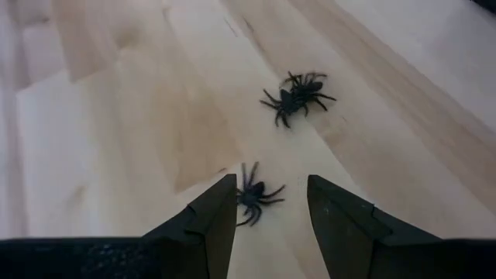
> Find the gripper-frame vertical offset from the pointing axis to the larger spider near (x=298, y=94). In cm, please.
up 3.0
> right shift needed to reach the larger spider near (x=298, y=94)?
Yes
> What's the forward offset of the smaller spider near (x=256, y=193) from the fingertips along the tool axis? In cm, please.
2.1
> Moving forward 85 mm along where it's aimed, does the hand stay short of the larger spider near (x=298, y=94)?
No
